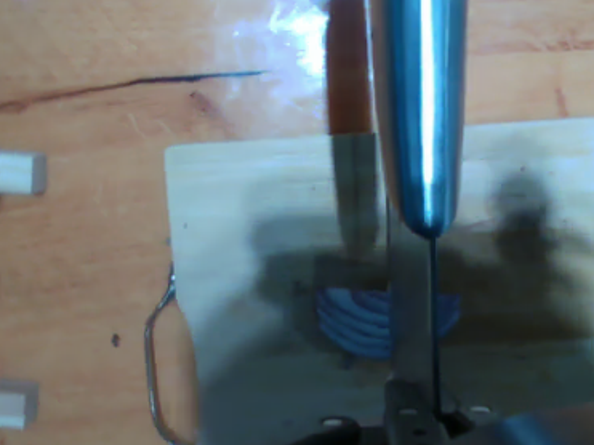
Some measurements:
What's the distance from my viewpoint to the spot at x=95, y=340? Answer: About 391 millimeters.
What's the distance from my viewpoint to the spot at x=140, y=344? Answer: About 391 millimeters.
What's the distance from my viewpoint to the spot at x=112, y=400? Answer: About 395 millimeters.
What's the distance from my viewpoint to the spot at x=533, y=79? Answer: About 371 millimeters.
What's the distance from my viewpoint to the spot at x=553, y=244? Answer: About 365 millimeters.
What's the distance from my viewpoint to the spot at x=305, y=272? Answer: About 369 millimeters.
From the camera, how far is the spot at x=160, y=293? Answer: Its depth is about 387 millimeters.
